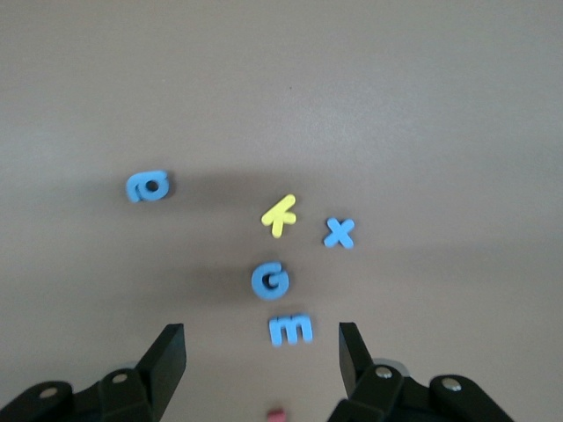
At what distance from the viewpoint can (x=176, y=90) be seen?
273 millimetres

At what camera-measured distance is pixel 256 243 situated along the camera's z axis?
0.959 ft

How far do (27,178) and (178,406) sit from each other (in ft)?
0.798

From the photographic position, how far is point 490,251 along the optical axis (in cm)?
29.3

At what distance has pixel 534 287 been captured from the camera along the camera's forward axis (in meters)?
0.298

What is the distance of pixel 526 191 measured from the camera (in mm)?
285

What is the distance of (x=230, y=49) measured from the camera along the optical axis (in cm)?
26.8

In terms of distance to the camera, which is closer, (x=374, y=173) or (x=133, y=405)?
(x=133, y=405)

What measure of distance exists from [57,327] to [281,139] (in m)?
0.262

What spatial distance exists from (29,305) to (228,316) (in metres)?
0.178

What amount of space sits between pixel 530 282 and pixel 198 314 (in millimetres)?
295

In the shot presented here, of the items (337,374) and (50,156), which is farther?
(337,374)

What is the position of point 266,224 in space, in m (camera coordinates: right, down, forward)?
(-0.014, 0.010, 0.284)

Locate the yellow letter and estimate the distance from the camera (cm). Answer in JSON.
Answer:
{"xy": [279, 214], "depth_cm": 28.2}

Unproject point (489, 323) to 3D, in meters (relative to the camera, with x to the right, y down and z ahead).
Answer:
(0.185, 0.100, 0.303)

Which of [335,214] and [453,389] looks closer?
[453,389]

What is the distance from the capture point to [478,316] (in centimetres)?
30.2

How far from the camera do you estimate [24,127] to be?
0.277m
